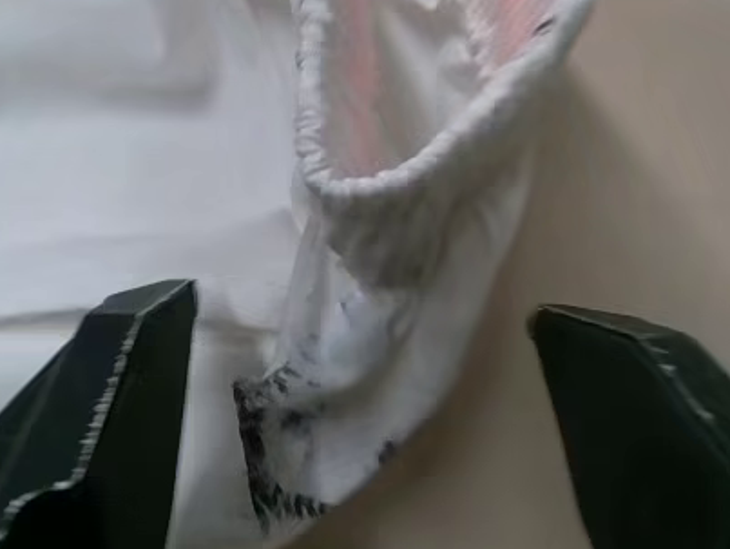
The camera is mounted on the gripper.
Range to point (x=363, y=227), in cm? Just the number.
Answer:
7.5
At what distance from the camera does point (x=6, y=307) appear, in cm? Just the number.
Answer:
12.2
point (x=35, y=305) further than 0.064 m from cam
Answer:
yes
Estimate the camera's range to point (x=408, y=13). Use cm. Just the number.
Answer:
13.3
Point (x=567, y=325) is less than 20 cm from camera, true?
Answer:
yes
